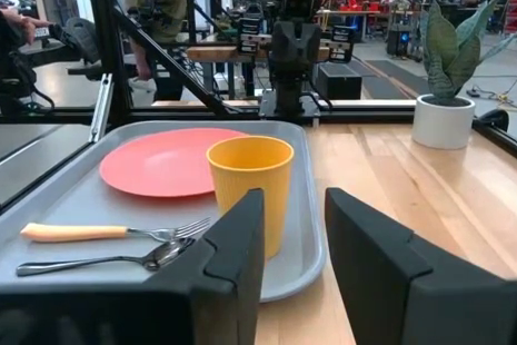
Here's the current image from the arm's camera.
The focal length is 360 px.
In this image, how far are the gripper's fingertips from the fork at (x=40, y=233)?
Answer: 37.6 cm away.
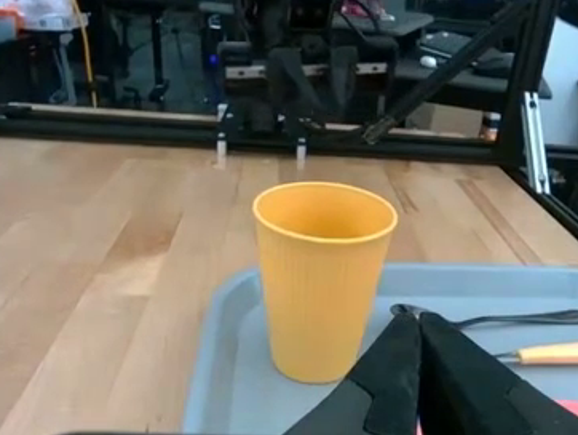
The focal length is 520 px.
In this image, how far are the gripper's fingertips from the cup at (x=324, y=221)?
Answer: 22.5 cm away.
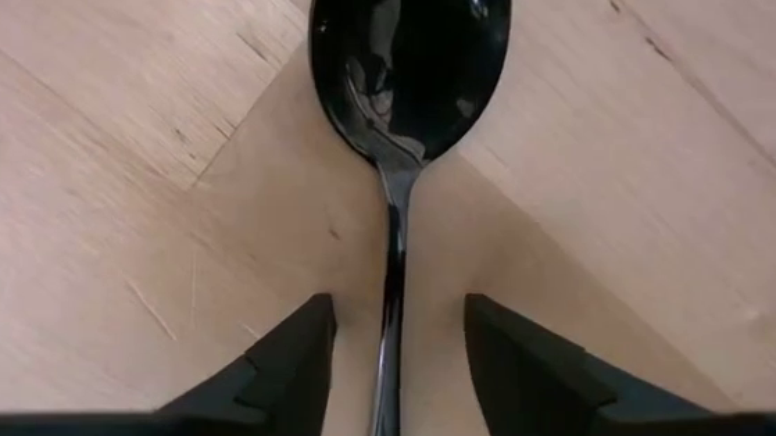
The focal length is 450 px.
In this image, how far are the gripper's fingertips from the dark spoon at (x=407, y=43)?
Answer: 6.1 cm away.
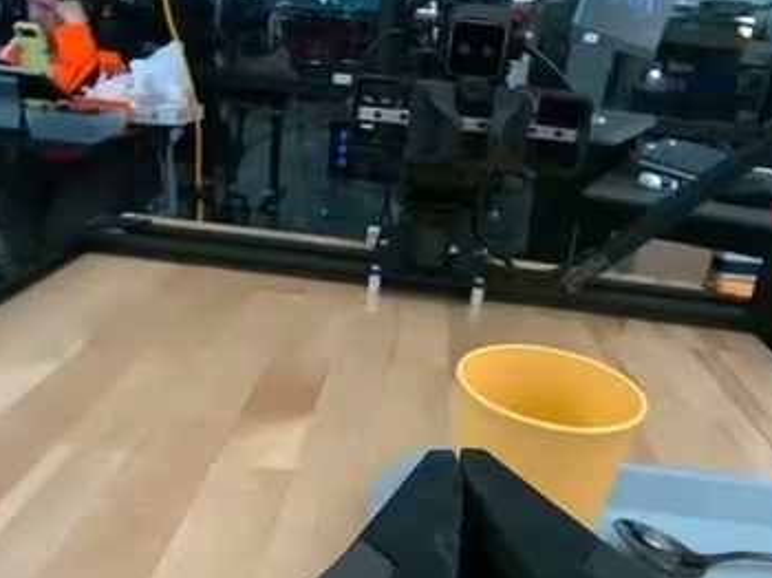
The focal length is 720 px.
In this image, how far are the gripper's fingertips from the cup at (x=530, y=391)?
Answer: 23.9 cm away.
